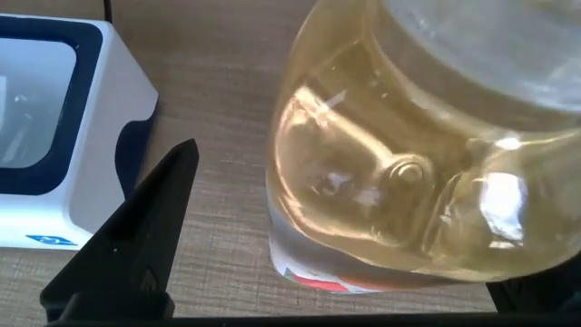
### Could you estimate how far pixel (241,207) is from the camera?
Its depth is about 7.3 inches.

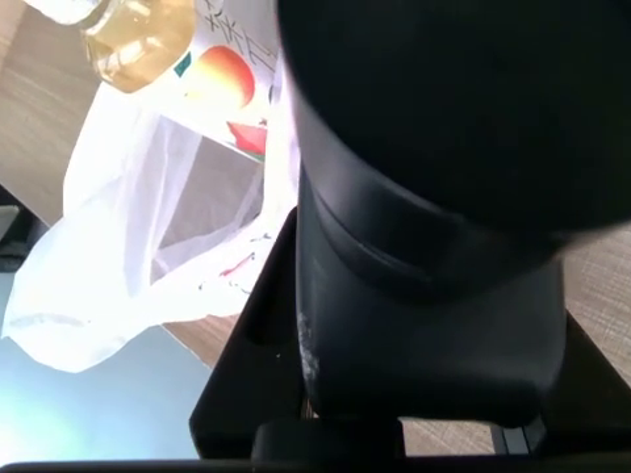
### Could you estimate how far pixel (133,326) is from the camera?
Its depth is about 10.9 inches.

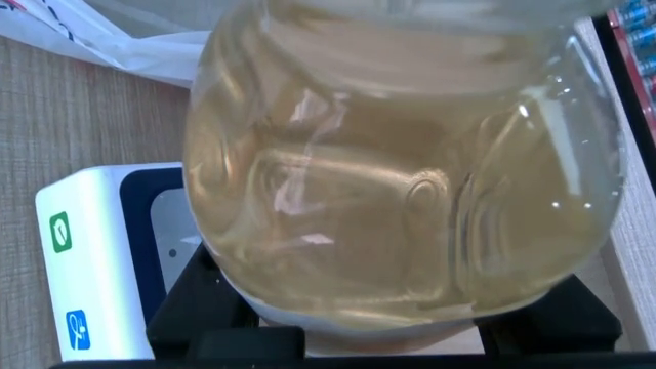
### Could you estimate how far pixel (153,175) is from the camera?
Its depth is about 6.6 inches.

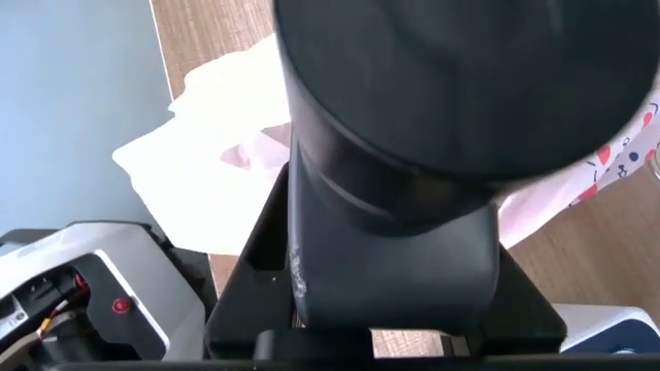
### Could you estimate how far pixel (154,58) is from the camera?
Its depth is about 42.5 inches.

